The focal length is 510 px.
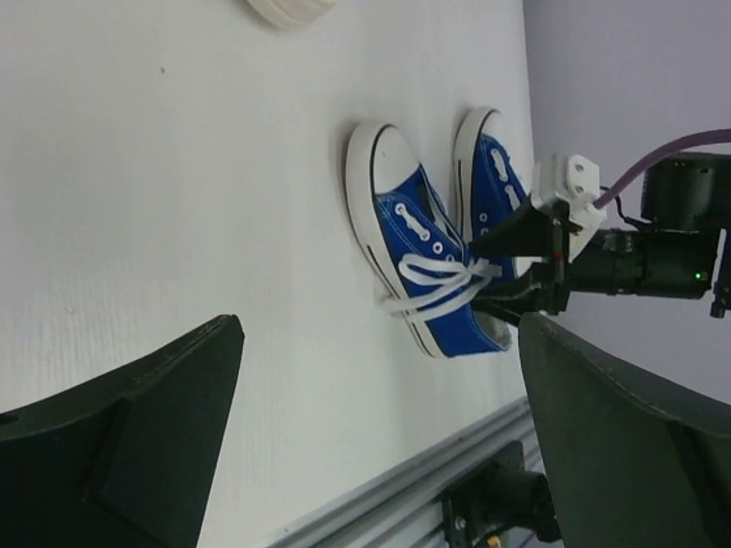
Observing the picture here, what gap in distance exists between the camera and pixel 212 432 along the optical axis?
0.125 metres

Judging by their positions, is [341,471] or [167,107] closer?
[167,107]

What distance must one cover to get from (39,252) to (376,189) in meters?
0.249

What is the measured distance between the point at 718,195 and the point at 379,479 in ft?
1.194

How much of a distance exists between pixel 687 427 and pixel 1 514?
0.085 m

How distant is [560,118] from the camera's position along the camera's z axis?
84.6 cm

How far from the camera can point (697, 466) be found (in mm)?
64

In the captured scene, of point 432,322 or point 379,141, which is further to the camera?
point 432,322

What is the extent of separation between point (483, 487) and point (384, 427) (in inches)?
7.67

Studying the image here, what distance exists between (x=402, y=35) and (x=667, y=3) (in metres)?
0.497

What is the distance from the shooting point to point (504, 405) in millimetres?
674

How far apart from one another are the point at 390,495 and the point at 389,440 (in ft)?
0.166

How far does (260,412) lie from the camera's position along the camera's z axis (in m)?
0.360

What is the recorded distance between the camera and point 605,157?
2.639 feet

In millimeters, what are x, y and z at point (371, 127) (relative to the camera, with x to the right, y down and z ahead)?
(5, -125, 431)

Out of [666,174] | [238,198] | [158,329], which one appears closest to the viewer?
[158,329]

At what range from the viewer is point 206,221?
0.333 meters

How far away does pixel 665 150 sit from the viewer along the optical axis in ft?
1.295

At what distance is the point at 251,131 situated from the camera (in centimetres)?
36.4

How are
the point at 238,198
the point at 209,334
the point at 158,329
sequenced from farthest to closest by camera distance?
the point at 238,198 → the point at 158,329 → the point at 209,334

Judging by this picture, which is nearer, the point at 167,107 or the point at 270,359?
the point at 167,107

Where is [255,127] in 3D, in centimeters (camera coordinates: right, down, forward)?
(-8.0, -10.6, 36.7)

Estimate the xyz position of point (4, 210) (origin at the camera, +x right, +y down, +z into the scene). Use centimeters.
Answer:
(-17.3, -3.0, 24.5)
